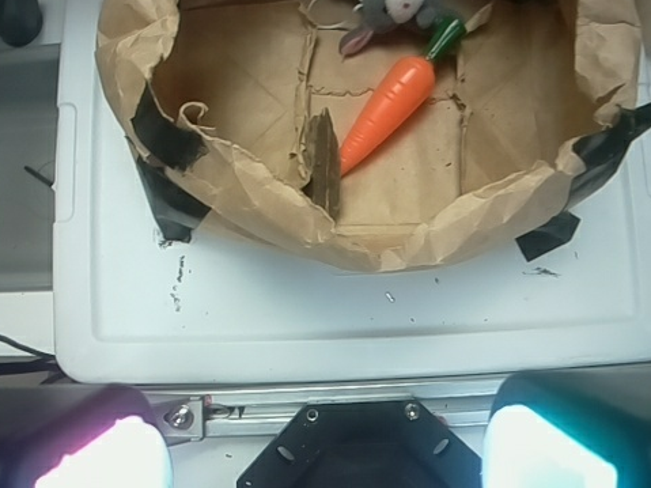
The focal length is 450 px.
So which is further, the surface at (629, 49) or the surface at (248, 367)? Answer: The surface at (248, 367)
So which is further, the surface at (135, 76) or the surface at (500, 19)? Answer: The surface at (500, 19)
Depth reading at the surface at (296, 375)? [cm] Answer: 27.7 centimeters
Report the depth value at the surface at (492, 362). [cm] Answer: 28.0 centimeters
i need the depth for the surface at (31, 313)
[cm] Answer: 29.0 centimeters
